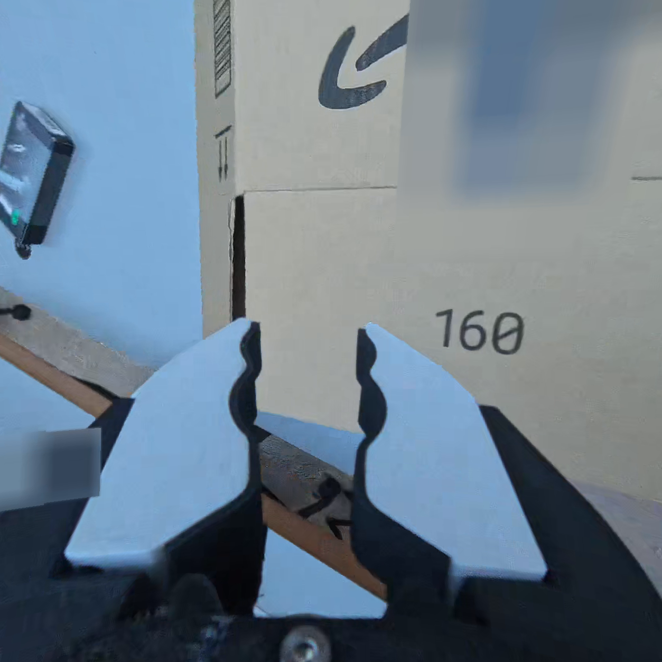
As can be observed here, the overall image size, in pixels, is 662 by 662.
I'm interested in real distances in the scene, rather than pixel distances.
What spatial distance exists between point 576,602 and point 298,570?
320mm

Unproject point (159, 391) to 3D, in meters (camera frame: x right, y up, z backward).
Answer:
(-0.038, -0.014, -0.091)

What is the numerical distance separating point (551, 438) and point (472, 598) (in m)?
0.175

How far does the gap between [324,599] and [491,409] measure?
0.306 m

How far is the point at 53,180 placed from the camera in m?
0.503

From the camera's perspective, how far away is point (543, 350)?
208 millimetres

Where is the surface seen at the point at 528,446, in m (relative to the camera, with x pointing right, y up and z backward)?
(0.038, -0.024, -0.084)

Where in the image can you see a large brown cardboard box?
(515, 267)

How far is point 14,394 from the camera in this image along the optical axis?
1.492 feet

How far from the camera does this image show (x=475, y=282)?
0.216 m

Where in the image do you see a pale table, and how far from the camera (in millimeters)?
(98, 75), 468 millimeters

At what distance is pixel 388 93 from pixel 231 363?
7.25 inches

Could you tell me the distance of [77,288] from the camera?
1.764 feet

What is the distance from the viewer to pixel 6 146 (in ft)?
1.663

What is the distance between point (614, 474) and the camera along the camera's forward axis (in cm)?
20.2

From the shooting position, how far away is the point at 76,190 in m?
0.509
